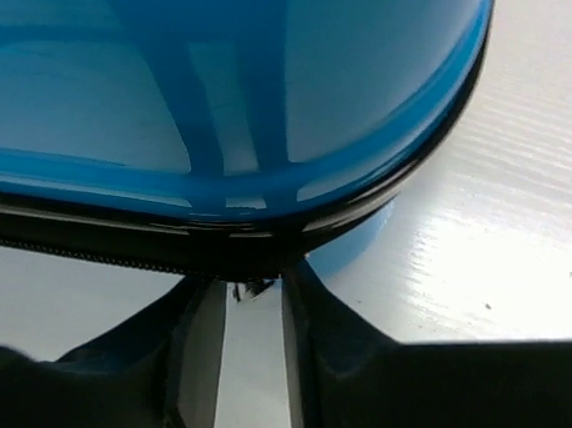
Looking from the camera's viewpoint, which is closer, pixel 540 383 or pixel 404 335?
pixel 540 383

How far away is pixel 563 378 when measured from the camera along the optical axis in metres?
0.033

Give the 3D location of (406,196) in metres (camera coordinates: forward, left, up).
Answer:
(0.239, -0.058, 0.009)

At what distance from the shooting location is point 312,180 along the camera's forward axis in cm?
9.5

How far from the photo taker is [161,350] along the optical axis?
2.98 inches

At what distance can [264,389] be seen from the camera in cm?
22.0

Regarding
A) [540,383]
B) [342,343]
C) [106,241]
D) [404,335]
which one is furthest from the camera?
[404,335]

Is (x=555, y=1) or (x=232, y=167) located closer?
(x=232, y=167)

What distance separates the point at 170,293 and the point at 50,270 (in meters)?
0.181

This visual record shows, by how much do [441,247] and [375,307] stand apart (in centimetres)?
4.1

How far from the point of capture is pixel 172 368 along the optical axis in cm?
7.5

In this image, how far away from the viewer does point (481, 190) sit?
0.768 feet

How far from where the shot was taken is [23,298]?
10.01 inches

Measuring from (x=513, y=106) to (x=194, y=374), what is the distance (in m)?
0.218

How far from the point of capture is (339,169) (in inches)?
3.75

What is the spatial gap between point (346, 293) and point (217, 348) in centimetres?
10.9

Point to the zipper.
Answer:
(31, 240)

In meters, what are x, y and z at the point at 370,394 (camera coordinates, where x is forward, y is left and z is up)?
(0.040, -0.007, -0.015)
